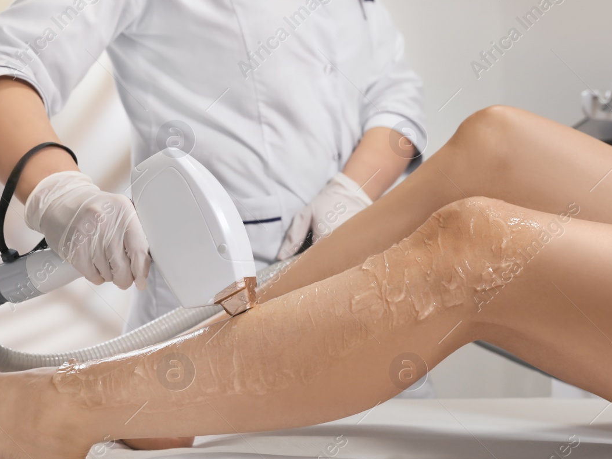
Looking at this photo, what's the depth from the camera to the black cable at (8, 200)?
0.898 meters from the camera.
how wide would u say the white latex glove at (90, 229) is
It's about 0.092 meters across.
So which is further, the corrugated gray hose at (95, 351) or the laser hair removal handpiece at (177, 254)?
Farther: the corrugated gray hose
